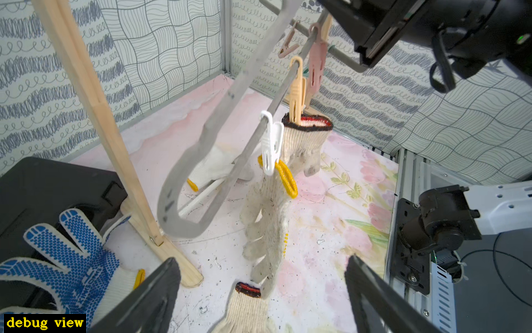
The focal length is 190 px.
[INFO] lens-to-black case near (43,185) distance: 32.9 cm.
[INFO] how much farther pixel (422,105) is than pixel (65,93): 12.8 cm.
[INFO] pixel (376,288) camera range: 7.2 cm.
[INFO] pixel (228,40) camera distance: 72.6 cm.
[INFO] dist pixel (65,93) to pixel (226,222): 43.4 cm.
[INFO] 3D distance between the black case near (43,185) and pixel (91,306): 21.7 cm.
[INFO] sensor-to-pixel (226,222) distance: 40.0 cm.
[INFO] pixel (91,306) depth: 28.0 cm.
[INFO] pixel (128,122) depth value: 54.7 cm.
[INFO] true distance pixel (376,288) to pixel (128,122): 66.2 cm.
